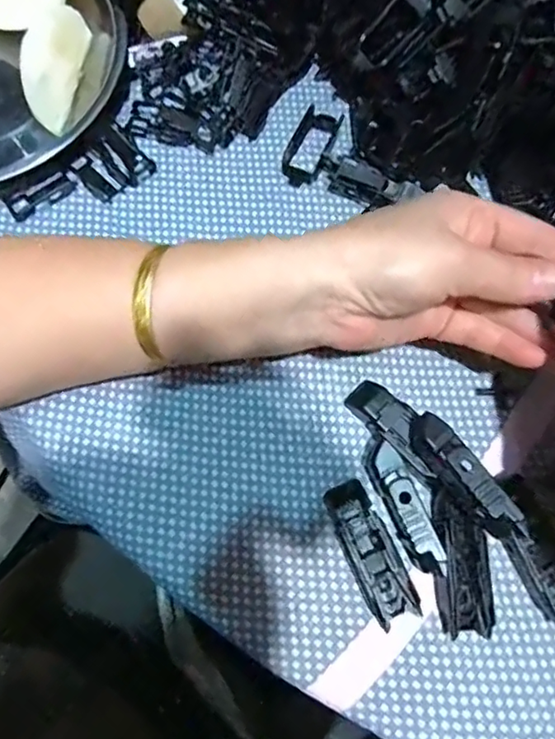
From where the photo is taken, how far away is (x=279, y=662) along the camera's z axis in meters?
0.26

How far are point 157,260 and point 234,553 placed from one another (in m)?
0.14

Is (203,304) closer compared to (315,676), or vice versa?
(203,304)

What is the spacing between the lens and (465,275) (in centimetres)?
22.1

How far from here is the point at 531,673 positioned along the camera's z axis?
0.26 m

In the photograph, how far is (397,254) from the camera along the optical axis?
8.58 inches

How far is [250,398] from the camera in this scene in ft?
0.96

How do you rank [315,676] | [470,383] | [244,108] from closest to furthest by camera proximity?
[315,676]
[470,383]
[244,108]

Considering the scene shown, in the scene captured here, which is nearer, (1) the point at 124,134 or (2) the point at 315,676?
(2) the point at 315,676

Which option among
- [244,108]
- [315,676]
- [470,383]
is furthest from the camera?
[244,108]

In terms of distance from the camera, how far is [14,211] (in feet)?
1.06

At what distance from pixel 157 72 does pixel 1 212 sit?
0.414 ft

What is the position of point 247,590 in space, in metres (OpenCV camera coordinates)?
(-0.014, 0.104, 0.265)

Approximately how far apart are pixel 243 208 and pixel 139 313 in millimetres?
127

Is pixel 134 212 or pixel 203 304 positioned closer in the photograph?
pixel 203 304

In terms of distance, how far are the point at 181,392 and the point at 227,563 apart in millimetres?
87

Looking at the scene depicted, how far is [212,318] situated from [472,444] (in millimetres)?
154

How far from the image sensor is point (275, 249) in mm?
231

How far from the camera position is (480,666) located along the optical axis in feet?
0.85

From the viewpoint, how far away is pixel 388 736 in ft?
0.82

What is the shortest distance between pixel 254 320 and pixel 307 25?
208 millimetres

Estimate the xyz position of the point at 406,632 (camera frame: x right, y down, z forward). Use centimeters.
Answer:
(6.0, 12.2, 26.2)

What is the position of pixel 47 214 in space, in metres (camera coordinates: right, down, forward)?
(-0.130, -0.088, 0.320)
